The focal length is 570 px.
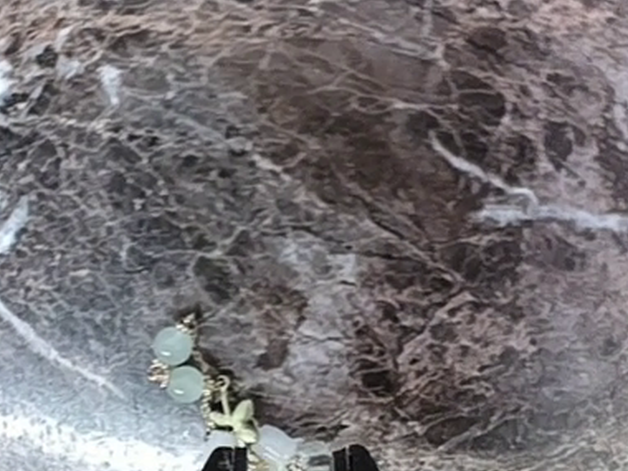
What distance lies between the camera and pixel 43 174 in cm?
11.7

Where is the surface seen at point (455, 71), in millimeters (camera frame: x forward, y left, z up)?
(111, -29, 33)

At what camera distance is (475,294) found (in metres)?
0.117

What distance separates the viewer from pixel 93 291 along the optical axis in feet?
0.392

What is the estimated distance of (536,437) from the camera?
0.397 ft

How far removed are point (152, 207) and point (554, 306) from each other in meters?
0.090

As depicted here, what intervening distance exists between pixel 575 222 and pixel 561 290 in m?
0.015

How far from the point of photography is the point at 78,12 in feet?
0.366

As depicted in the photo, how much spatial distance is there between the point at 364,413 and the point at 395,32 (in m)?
0.082

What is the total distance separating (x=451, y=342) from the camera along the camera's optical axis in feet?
0.389

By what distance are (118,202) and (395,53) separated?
67 mm

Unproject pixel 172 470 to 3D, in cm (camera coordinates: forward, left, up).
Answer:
(12.5, 3.3, -5.6)

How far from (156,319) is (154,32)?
0.204 feet

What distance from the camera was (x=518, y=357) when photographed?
119 mm

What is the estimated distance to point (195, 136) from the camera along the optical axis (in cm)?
11.4

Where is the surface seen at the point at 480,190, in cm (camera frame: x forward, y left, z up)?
(11.4, -3.5, 0.9)

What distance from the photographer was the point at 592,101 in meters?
0.111

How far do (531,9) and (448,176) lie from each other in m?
0.041
